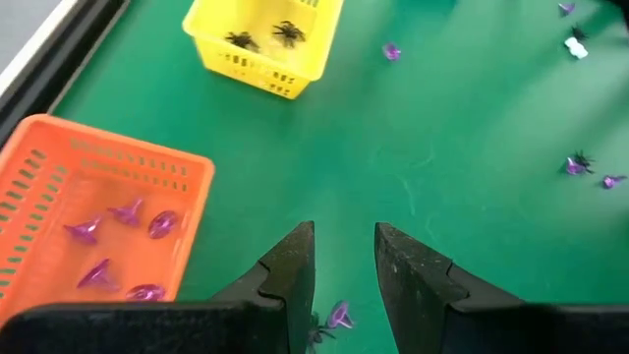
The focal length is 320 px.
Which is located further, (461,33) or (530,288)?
(461,33)

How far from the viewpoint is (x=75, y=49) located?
0.257 m

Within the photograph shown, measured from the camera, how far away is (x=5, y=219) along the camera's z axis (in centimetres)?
18.5

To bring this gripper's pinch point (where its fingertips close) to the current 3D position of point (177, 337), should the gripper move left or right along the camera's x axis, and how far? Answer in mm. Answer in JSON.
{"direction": "left", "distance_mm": 26}

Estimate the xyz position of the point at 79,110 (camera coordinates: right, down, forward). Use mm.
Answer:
(-191, -56, 253)

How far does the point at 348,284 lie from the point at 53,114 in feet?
0.897

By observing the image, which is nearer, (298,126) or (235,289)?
(235,289)

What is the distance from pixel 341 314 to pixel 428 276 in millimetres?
213

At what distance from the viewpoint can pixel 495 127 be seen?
0.389m

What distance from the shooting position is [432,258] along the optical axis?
77mm

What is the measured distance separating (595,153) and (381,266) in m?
0.495

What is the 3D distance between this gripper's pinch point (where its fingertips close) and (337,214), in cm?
18.0

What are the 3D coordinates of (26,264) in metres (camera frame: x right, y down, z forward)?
(-0.188, 0.054, 0.204)

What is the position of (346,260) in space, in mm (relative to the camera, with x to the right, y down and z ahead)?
(26, 70, 278)

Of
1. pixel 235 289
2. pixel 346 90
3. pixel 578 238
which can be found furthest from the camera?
pixel 578 238

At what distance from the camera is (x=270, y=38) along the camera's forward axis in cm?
32.6

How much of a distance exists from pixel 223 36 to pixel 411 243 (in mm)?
295

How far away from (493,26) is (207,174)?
1.536ft

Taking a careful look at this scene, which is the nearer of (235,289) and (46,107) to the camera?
(235,289)

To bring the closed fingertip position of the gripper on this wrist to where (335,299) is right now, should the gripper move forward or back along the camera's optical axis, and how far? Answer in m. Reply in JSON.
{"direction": "forward", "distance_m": 0.154}

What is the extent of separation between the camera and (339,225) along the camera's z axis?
0.287 m

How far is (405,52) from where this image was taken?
385 mm

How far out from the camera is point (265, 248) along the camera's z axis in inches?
10.28

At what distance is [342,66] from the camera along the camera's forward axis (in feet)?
1.144

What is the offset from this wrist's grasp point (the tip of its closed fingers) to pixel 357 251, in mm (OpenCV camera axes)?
(26, 44, 174)

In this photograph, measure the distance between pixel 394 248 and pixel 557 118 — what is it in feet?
1.557

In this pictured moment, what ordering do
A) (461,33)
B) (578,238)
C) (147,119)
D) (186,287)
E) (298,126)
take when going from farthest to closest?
(461,33) > (578,238) > (298,126) > (147,119) > (186,287)
